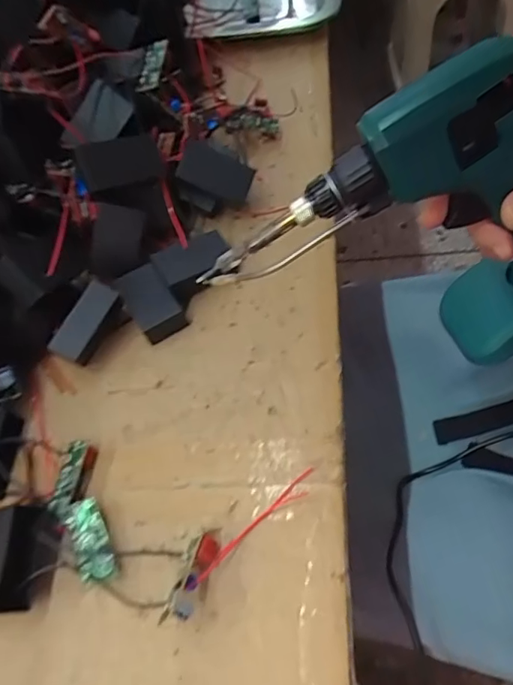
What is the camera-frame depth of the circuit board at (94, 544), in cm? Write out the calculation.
Edges: (78, 500), (102, 581)
Real size across the line of sight ≈ 4.3 cm
Size in the image = √((102 − 78)² + (581 − 500)²) = 84 px
Focal length ≈ 510 px
Depth = focal length × real size ÷ size in the image = 510 × 4.3 ÷ 84 = 26.1 cm
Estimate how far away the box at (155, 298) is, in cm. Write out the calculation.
Edges: (129, 272), (172, 334)
Real size across the line of sight ≈ 4.9 cm
Size in the image = √((172 − 129)² + (334 − 272)²) = 75 px
Depth = focal length × real size ÷ size in the image = 510 × 4.9 ÷ 75 = 33.3 cm
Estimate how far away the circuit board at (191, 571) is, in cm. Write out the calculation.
Edges: (211, 529), (176, 617)
Real size across the line of sight ≈ 4.6 cm
Size in the image = √((211 − 176)² + (617 − 529)²) = 95 px
Depth = focal length × real size ÷ size in the image = 510 × 4.6 ÷ 95 = 24.7 cm
